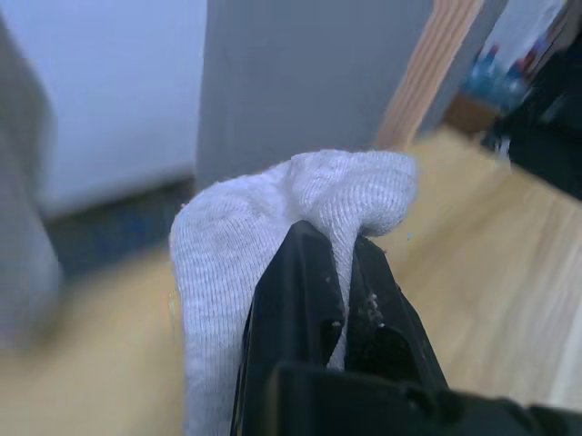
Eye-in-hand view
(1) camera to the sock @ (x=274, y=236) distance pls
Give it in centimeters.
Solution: 10.2 centimeters
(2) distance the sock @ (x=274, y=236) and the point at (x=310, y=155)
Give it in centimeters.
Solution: 3.9 centimeters
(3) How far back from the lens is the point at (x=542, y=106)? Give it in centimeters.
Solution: 88.3 centimeters
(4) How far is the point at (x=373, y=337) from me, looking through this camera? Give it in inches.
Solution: 2.4 inches
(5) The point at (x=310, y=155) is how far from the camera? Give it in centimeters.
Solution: 12.7 centimeters
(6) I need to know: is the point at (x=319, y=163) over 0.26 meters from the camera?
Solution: no
